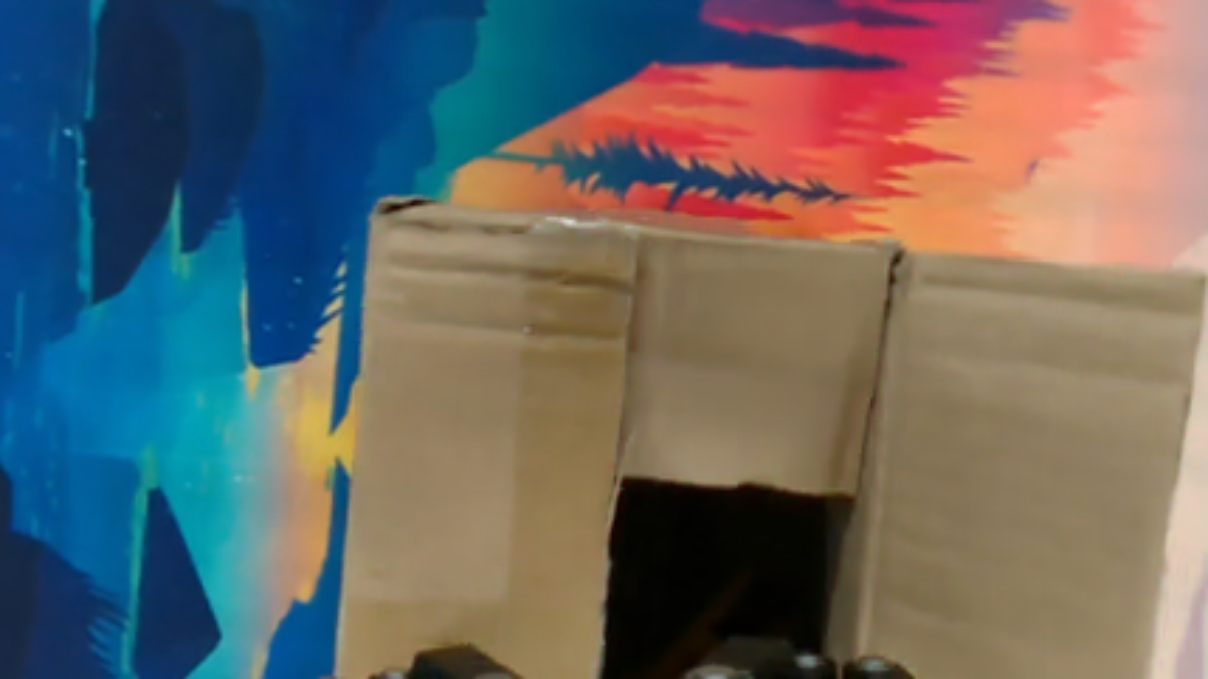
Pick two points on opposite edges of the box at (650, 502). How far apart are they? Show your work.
True size ~ 14.7 cm
Edge pixels: (356, 474), (1160, 553)
Apparent size = sqrt((1160 - 356)**2 + (553 - 474)**2) = 808 px
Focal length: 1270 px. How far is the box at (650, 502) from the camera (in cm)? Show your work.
Depth = focal length * true size / apparent size = 1270 * 14.7 / 808 = 23.1 cm
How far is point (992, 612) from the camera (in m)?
0.24
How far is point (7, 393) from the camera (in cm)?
40.7
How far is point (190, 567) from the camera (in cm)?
41.0
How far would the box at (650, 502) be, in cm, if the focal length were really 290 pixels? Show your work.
Depth = focal length * true size / apparent size = 290 * 14.7 / 808 = 5.3 cm
